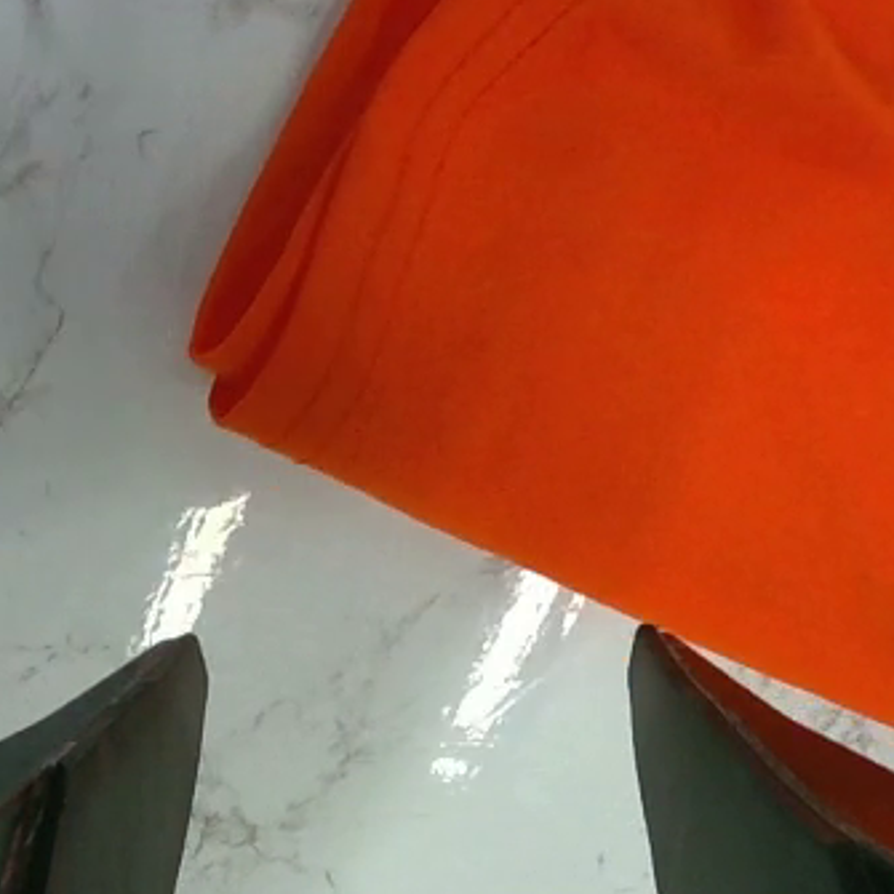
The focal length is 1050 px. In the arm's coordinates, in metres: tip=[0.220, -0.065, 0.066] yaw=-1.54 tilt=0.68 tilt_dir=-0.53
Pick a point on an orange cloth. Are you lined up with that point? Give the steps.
Orange cloth: pixel (767, 260)
Spot straight below the gripper: (303, 554)
Gap right in the picture ≈ 0.098 m
Gap up in the picture ≈ 0.050 m
Picture right, in the arm's axes = (cos(yaw), sin(yaw)) = (cos(-1.54), sin(-1.54)) = (0.031, -1.000)
Picture up, in the arm's axes = (-sin(yaw), cos(yaw)) = (1.000, 0.031)
Move = gap right × picture right + gap up × picture up = 0.098 × (0.031, -1.000) + 0.050 × (1.000, 0.031) = (0.053, -0.096) m
Target = tip + move = (0.220, -0.065) + (0.053, -0.096) = (0.273, -0.161) m
Distance to move = √(0.053² + (-0.096)²) = 0.110 m
Lined up (within 0.02 m)? 0.110 ≥ 0.02, so no
